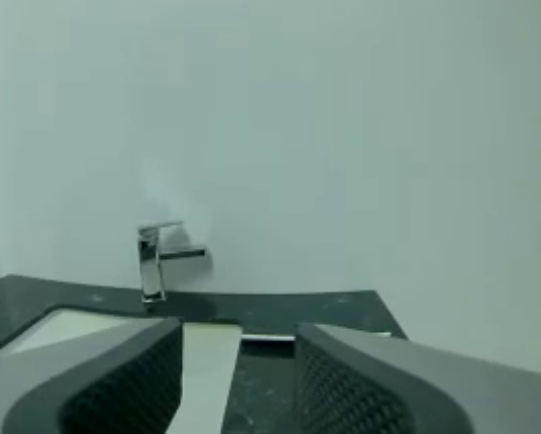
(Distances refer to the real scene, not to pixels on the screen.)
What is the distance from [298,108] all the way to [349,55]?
16.2 centimetres

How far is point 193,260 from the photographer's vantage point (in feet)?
2.263

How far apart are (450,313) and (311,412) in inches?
29.63

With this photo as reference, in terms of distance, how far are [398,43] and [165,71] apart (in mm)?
525

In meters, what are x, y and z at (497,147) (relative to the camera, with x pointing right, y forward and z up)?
(0.536, 0.621, 0.148)

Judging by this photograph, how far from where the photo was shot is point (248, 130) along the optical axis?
629 millimetres

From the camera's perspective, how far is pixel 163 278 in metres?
0.701

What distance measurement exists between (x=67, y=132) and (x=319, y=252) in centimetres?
66.5

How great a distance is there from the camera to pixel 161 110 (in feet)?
2.047

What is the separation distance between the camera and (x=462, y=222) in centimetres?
65.8

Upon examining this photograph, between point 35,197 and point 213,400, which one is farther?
point 35,197

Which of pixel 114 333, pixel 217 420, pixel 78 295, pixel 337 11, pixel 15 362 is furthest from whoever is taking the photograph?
pixel 78 295

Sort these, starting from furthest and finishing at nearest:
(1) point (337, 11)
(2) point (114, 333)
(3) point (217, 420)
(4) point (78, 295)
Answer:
1. (4) point (78, 295)
2. (1) point (337, 11)
3. (3) point (217, 420)
4. (2) point (114, 333)

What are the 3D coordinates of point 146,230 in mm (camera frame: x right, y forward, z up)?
(-260, 617, -32)

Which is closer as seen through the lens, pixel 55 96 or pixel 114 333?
pixel 114 333

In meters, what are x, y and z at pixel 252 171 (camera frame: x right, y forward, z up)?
(-0.039, 0.647, 0.097)

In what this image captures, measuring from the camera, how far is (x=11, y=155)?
2.130ft

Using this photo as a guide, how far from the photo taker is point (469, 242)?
2.187 ft

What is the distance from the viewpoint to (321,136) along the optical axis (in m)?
0.628

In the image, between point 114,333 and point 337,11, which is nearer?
point 114,333

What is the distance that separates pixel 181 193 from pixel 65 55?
18.29 inches

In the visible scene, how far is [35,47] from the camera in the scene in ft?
1.933

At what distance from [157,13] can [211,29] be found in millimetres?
143
